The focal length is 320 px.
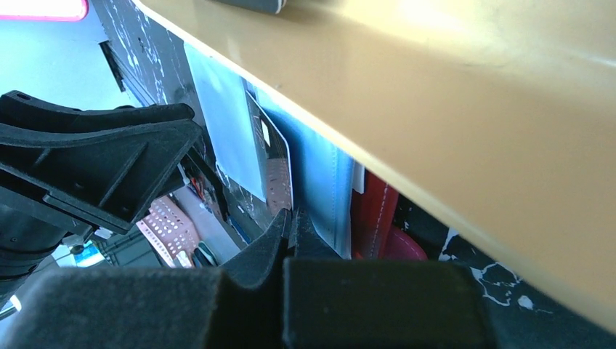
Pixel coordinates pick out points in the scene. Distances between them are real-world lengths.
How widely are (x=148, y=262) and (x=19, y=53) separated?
2.26 metres

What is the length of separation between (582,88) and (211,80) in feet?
0.55

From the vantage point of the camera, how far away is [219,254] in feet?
1.97

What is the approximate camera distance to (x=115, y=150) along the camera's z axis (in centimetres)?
19.8

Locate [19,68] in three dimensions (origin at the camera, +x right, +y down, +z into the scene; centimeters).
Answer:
(-44.4, -16.8, 47.9)

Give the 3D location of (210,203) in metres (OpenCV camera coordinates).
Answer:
(-0.127, 0.034, 0.407)

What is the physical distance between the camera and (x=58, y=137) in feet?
0.60

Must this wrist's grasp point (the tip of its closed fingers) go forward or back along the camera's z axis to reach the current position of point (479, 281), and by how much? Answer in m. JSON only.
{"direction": "back", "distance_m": 0.051}

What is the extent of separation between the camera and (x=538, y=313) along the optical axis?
0.09 meters

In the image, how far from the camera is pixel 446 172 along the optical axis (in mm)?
39

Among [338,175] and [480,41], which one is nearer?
[480,41]

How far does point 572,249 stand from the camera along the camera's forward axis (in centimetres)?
3.1

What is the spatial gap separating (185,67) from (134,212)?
0.11 meters

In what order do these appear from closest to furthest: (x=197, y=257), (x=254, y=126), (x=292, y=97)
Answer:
(x=292, y=97) < (x=254, y=126) < (x=197, y=257)

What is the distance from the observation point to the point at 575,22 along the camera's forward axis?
52 millimetres

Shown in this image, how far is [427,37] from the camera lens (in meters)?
0.07

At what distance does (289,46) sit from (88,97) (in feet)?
2.12

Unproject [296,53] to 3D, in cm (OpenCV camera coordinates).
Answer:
(-0.3, -2.6, 6.6)

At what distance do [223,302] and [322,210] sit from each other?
9.5 centimetres

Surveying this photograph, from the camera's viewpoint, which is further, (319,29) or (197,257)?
(197,257)

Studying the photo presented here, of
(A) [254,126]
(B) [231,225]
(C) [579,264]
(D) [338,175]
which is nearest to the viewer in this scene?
(C) [579,264]

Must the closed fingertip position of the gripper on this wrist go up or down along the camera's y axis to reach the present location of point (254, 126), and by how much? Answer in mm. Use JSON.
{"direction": "up", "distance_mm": 43}

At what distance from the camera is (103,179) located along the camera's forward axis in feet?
0.65

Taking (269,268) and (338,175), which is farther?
(338,175)

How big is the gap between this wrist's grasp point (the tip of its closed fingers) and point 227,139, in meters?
0.08

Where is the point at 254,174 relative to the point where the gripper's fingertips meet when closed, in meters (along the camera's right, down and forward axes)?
(-0.023, -0.020, 0.033)
